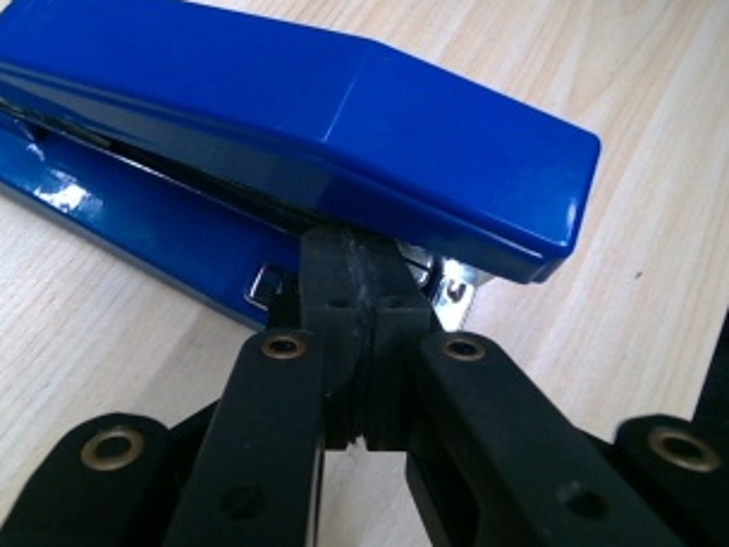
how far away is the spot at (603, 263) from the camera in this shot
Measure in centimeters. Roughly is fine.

15 cm.

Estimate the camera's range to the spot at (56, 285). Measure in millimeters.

113 mm.

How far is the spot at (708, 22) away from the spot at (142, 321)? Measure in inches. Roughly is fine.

8 in.

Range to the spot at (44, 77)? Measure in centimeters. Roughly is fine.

8 cm.

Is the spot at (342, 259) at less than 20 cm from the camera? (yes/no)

Yes.

